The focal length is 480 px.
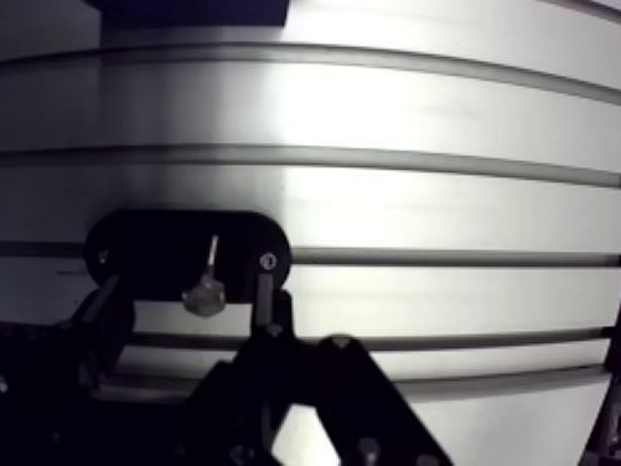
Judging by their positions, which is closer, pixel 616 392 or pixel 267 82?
pixel 267 82

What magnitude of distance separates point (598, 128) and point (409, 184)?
12.3cm

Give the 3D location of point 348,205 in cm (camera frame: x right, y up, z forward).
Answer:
(1.9, 1.4, 23.4)

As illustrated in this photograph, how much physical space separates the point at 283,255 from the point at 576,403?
0.220 meters

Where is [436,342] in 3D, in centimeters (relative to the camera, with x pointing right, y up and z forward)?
(7.3, -6.3, 26.3)

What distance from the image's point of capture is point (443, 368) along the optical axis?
0.263m

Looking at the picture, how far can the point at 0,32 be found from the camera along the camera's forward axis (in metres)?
0.195

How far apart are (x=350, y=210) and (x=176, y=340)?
0.387 feet

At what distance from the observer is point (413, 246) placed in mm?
241

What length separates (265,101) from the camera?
0.717ft

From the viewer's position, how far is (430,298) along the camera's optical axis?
0.250m

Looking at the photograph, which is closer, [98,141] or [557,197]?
[98,141]

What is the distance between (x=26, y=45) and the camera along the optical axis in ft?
0.652

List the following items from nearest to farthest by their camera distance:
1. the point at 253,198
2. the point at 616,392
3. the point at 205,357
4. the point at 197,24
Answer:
the point at 197,24 → the point at 253,198 → the point at 205,357 → the point at 616,392

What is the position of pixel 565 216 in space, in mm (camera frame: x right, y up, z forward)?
(147, 10, 245)

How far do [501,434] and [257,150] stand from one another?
0.227 m

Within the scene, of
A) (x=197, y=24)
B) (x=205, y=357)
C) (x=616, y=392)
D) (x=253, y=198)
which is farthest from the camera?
(x=616, y=392)

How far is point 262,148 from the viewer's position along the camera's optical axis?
22.9 centimetres

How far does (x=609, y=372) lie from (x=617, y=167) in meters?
0.141

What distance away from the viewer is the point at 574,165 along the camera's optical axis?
0.238m

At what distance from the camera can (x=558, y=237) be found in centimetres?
24.8

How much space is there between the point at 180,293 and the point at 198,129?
81mm

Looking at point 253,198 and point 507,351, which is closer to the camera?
point 253,198
